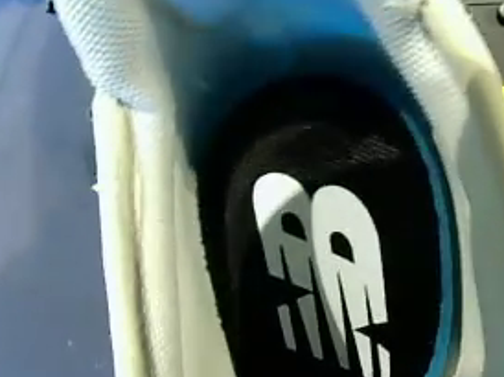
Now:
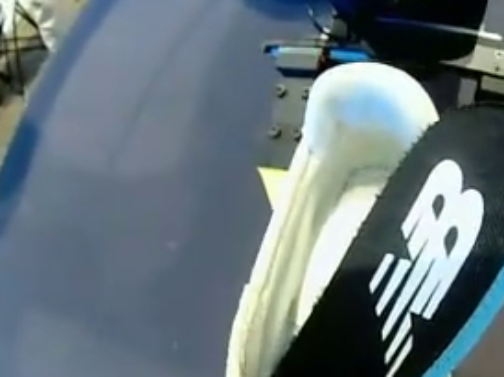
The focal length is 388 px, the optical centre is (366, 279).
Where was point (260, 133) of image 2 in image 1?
hidden
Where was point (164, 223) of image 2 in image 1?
[53, 317]
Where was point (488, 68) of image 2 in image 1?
out of view
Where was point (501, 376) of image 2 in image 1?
out of view
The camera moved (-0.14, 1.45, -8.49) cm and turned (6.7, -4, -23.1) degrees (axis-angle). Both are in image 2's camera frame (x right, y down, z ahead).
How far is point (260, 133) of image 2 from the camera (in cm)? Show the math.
Match in image 1: hidden, so can't triangulate
Depth by eye ≈ 23.9 cm
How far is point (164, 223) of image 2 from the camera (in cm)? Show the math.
Match in image 1: (53, 317)
Lens distortion: too large to triangulate
Depth by eye ≈ 23.4 cm
